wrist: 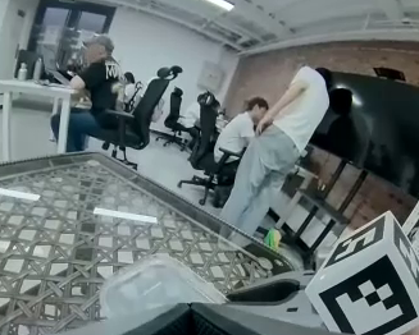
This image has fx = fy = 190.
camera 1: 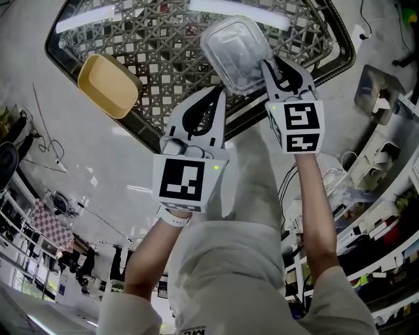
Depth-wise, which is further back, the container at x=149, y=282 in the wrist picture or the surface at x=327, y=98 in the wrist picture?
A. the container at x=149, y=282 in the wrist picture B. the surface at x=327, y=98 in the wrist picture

B

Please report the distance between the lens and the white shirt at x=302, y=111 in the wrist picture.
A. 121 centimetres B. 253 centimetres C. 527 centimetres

A

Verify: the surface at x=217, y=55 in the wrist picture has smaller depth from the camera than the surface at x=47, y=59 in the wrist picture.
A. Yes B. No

B

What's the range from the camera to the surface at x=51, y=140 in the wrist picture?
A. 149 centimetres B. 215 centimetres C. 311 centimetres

B

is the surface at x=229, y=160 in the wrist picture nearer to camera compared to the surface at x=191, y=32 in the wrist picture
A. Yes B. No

A

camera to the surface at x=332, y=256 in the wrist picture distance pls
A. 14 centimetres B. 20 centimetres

A

